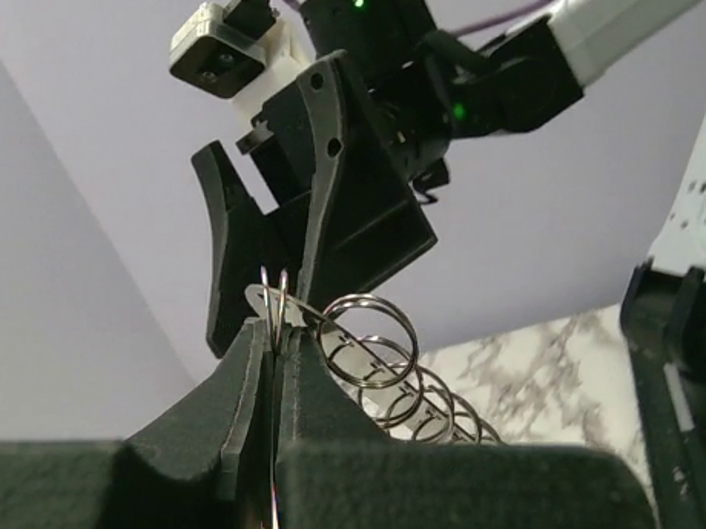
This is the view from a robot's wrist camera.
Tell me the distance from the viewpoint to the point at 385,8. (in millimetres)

Estimated at 353 millimetres.

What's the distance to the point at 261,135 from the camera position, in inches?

The depth is 12.9 inches.

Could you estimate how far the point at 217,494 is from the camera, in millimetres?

I'd say 58 millimetres.

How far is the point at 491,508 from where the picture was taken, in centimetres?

3.2 centimetres, roughly.

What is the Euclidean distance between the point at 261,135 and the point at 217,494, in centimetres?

Best guess: 28.8 centimetres.

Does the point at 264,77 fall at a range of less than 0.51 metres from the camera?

Yes

